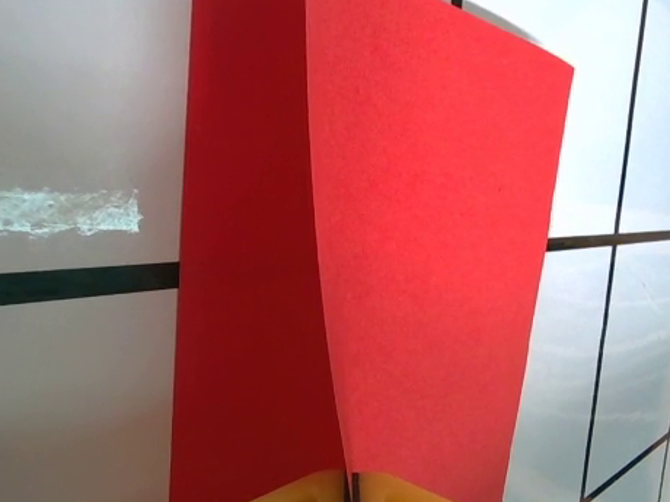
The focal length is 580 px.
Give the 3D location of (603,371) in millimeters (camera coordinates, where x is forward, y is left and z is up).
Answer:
(206, -98, -44)

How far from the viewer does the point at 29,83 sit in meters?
0.071

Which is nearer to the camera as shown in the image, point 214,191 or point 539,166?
point 214,191

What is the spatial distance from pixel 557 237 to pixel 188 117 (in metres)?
0.120

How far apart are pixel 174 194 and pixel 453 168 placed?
6.3 centimetres

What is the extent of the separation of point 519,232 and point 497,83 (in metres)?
0.038

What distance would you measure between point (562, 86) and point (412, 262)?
0.242 feet

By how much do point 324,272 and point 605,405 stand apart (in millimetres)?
159

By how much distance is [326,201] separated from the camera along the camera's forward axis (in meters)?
0.102

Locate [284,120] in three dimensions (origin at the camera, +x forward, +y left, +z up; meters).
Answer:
(0.094, 0.008, 0.021)

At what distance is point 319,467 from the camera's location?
105 mm

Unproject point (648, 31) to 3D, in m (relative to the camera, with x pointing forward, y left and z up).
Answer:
(0.194, -0.104, 0.073)

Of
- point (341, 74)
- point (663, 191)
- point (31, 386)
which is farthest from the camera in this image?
point (663, 191)

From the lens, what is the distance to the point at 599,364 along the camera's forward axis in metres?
0.202

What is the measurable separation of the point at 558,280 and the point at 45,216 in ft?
0.471

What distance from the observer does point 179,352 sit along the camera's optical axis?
0.288ft

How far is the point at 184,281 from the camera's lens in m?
0.087

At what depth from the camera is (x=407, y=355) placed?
4.79 inches

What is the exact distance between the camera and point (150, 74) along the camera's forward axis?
0.081 m

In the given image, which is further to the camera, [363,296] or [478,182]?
[478,182]

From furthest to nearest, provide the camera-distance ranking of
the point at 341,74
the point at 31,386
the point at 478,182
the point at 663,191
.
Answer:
the point at 663,191 > the point at 478,182 > the point at 341,74 > the point at 31,386

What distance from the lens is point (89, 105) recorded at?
7.6cm

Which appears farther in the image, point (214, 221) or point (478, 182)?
point (478, 182)
